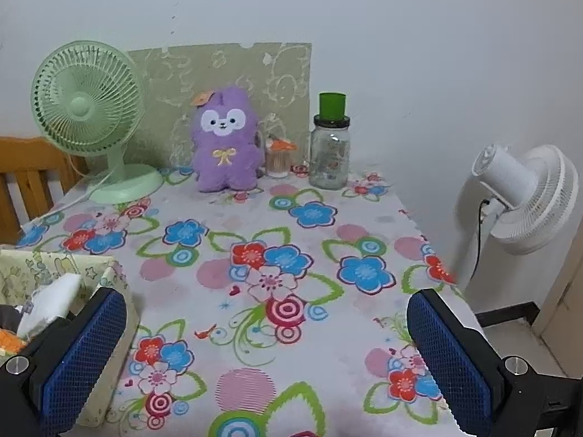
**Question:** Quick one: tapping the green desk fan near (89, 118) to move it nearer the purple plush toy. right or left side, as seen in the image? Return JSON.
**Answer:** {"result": "left"}

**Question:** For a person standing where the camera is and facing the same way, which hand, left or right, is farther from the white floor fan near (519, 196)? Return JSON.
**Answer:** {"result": "left"}

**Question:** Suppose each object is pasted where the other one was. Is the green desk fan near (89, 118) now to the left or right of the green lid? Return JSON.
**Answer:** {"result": "right"}

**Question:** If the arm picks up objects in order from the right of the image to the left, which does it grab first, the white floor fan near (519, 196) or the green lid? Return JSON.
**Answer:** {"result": "the white floor fan"}

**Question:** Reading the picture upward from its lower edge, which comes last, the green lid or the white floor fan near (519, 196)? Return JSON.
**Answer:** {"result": "the green lid"}

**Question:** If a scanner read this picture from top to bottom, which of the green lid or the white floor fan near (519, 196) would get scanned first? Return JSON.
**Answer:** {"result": "the green lid"}

